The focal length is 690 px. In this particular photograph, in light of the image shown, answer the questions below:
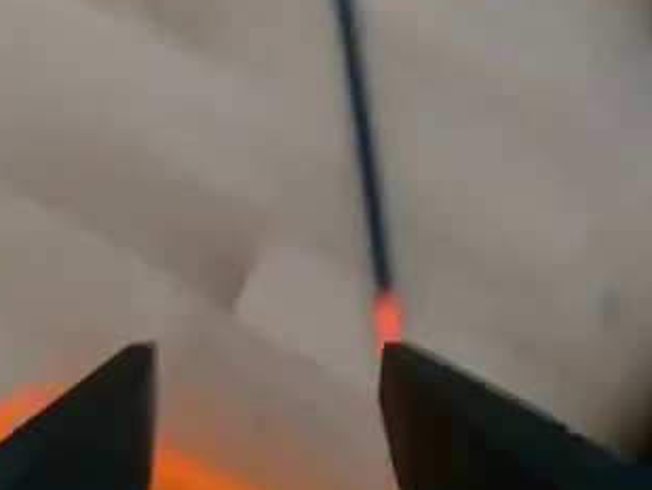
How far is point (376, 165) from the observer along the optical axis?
0.949 feet

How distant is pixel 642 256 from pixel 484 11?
0.370 feet

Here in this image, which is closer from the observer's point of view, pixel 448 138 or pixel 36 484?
pixel 36 484

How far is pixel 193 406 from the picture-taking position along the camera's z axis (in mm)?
313

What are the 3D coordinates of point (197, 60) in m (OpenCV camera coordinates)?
(-0.054, -0.076, 0.284)

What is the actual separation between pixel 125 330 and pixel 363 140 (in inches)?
5.29

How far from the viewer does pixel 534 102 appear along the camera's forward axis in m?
0.283

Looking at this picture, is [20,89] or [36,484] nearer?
[36,484]

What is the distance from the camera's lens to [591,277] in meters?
0.295

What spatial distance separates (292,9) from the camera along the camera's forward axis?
0.916ft

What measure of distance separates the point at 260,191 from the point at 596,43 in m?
0.138

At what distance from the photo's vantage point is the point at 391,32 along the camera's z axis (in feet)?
0.917

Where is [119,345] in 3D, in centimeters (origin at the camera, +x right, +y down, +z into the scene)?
(-9.5, 4.6, 30.9)

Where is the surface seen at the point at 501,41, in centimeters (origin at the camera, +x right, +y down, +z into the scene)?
(6.5, -7.7, 27.9)

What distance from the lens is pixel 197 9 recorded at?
28.0 cm

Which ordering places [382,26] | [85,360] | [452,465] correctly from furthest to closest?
[85,360]
[382,26]
[452,465]

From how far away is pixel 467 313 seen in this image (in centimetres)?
30.0

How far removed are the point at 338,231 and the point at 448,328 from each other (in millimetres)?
61

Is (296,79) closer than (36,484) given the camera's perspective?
No

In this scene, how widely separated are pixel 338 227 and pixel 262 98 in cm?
6.2

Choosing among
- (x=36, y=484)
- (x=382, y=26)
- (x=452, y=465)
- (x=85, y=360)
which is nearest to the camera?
(x=36, y=484)

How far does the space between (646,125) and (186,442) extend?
0.230m

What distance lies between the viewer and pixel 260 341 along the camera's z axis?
0.306 meters
